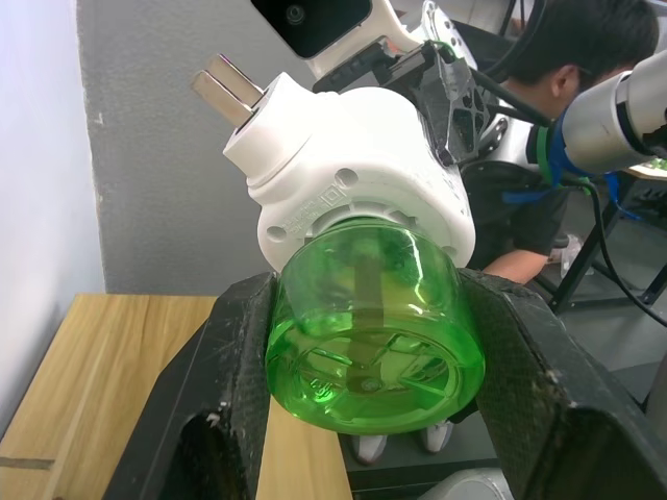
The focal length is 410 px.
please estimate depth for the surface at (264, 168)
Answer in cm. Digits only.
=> 10.8
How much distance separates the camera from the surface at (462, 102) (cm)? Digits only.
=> 14.6
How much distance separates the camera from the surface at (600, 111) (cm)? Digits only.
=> 27.7
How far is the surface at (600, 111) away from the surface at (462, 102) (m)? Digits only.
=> 0.193
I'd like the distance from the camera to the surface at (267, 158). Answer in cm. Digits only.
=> 10.6
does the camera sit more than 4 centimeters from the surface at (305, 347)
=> yes
